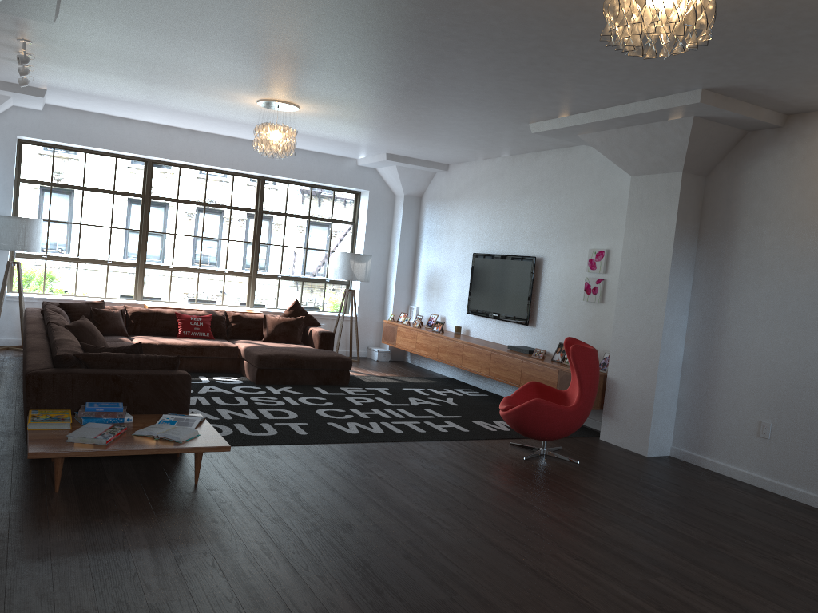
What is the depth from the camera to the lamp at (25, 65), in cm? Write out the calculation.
Edge pixels: (23, 52), (23, 76)
Physical size across the view: about 20.7 cm
Size in pixels = 76 - 52 = 24 px
Focal length: about 710 px
Depth = focal length * physical size / size in pixels = 710 * 20.7 / 24 = 612.4 cm
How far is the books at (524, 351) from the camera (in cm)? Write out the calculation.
Edge pixels: (507, 345), (544, 355)
Physical size across the view: about 44.8 cm
Size in pixels = sqrt((544 - 507)^2 + (355 - 345)^2) = 38 px
Depth = focal length * physical size / size in pixels = 710 * 44.8 / 38 = 837.1 cm
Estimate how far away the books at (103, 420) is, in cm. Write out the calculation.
Edge pixels: (75, 418), (133, 418)
Physical size across the view: about 37.7 cm
Size in pixels = 133 - 75 = 58 px
Depth = focal length * physical size / size in pixels = 710 * 37.7 / 58 = 461.5 cm
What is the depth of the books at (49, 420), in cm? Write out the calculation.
Edge pixels: (27, 419), (71, 419)
Physical size across the view: about 27.3 cm
Size in pixels = 71 - 27 = 44 px
Depth = focal length * physical size / size in pixels = 710 * 27.3 / 44 = 440.5 cm
